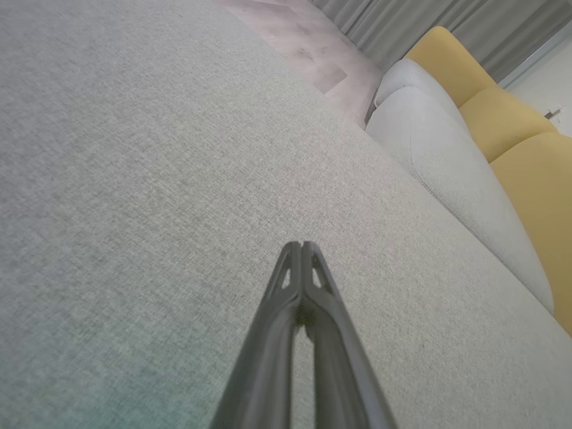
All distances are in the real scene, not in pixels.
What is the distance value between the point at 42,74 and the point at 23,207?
8.1 centimetres

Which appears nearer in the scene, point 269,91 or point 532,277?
point 269,91

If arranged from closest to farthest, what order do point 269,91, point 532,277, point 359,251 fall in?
point 359,251 → point 269,91 → point 532,277

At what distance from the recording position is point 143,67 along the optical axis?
0.646 feet

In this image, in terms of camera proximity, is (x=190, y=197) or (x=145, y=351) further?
(x=190, y=197)

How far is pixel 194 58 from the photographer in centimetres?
23.9

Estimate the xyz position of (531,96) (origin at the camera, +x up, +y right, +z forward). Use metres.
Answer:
(0.939, 1.941, 2.209)

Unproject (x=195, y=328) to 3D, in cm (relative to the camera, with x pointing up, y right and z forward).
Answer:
(-4.8, -3.8, 12.2)

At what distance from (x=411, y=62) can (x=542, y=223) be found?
5.783ft

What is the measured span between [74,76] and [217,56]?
0.134m

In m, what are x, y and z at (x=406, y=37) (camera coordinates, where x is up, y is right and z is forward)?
(1.832, 1.242, 3.011)

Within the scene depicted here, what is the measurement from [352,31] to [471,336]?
3623mm

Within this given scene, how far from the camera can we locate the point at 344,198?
0.766 ft

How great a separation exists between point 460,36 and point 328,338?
374.3cm

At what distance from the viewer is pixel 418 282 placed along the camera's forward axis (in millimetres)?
222

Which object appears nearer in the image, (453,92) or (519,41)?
(453,92)

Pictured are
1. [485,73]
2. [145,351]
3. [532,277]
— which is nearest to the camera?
[145,351]

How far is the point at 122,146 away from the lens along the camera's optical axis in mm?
151

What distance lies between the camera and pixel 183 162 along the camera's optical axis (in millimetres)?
166

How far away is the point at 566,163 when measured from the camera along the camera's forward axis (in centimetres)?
104.3

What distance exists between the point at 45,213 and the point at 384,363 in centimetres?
17.9

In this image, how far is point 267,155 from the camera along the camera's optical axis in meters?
0.211

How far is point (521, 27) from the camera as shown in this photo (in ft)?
8.694
